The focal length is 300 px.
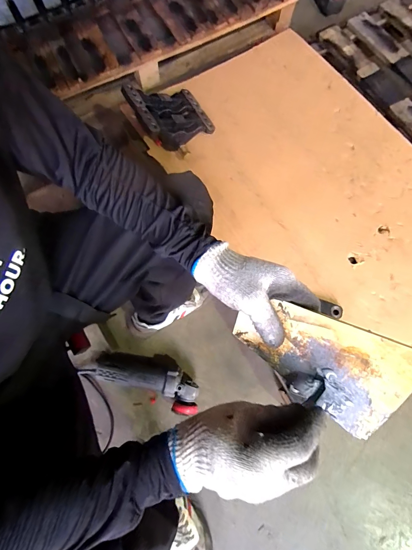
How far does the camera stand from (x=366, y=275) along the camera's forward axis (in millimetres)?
724

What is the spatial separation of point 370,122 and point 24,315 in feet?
3.155

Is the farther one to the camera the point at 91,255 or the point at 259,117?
the point at 259,117

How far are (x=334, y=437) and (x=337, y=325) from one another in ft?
1.879

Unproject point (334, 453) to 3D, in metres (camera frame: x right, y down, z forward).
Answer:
(0.308, 0.430, 0.720)

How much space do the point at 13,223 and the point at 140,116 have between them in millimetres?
555

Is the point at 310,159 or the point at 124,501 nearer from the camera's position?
the point at 124,501

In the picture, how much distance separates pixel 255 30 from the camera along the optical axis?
1107mm

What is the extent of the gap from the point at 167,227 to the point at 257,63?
852 mm

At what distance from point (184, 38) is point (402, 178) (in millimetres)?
798

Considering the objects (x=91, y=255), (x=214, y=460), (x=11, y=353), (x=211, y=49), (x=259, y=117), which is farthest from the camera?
(x=211, y=49)

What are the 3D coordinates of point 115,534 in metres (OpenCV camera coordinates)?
(-0.087, 0.249, 0.287)

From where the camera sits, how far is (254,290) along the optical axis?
0.316 metres

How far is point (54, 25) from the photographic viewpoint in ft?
3.324

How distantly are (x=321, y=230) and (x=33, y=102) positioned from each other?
65.7 cm

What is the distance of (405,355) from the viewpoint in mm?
285

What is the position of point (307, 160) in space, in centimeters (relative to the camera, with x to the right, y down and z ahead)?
(28.0, -31.6, 82.5)

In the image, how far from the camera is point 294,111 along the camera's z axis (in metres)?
0.880

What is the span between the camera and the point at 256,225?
0.780 meters

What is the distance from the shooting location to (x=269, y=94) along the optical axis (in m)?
0.900

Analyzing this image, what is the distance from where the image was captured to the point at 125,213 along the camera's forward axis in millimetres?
392

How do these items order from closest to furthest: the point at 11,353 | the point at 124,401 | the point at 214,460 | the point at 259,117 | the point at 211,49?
1. the point at 214,460
2. the point at 11,353
3. the point at 124,401
4. the point at 259,117
5. the point at 211,49

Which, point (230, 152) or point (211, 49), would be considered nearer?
point (230, 152)
